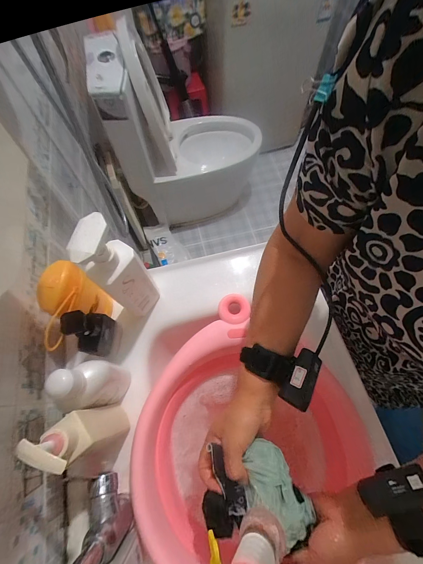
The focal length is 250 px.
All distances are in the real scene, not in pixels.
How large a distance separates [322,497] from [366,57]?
0.479m

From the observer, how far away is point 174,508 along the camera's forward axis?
0.400 metres

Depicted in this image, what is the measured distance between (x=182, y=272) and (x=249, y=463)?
35.1 centimetres

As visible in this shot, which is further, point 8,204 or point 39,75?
point 39,75

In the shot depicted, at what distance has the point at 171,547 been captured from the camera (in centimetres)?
35.9

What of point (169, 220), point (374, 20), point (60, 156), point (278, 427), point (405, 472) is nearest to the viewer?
point (374, 20)

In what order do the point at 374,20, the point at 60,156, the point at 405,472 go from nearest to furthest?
the point at 374,20 < the point at 405,472 < the point at 60,156

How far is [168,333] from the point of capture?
51.5 centimetres

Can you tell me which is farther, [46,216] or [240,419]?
[46,216]

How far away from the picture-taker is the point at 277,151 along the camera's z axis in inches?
62.24

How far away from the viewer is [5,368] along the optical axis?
319 millimetres

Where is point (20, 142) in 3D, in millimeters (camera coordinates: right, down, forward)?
(-355, -260, 474)

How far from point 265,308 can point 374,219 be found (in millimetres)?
171

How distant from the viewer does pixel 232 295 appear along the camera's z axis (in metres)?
0.499

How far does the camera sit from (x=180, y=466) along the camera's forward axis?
45.7 cm

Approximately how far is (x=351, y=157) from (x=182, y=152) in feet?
3.800

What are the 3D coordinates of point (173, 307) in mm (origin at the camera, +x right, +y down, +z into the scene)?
(-78, 51, 521)

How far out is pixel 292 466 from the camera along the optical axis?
1.483 feet

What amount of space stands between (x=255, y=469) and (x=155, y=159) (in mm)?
1217

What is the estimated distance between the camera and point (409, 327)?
25.4cm

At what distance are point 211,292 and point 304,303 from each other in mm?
221

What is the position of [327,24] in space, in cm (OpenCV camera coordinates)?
(47.7, -106.2, 105.2)

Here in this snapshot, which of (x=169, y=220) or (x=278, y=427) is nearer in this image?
(x=278, y=427)
